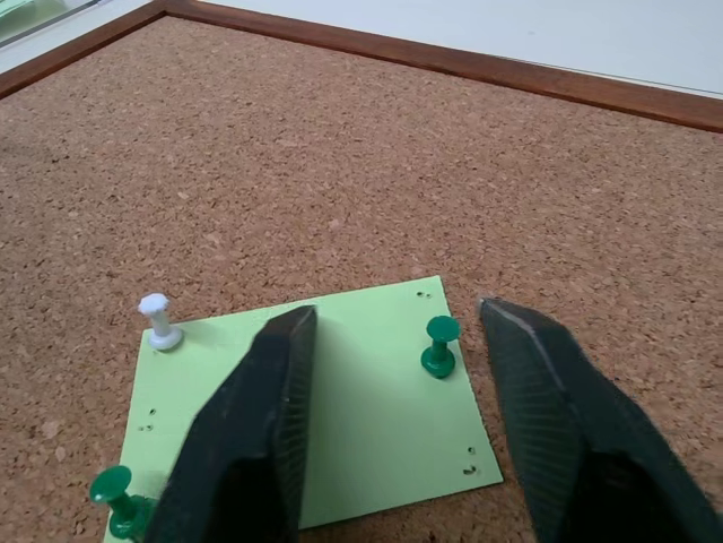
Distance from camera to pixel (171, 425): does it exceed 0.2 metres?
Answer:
Nope
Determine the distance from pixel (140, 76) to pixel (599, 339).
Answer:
My estimate is 0.213 metres.
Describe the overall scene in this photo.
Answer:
A piece of light green paper lies on a cork board with a brown wooden frame, with push pins stuck in around its corners. Two dark gripper fingers reach in from the bottom of the view, and a white surface is visible beyond the frame.
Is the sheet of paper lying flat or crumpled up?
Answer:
The paper is lying flat.
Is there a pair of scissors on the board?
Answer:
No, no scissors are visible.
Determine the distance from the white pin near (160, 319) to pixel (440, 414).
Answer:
~0.066 metres
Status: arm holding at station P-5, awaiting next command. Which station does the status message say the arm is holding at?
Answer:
Station P-5
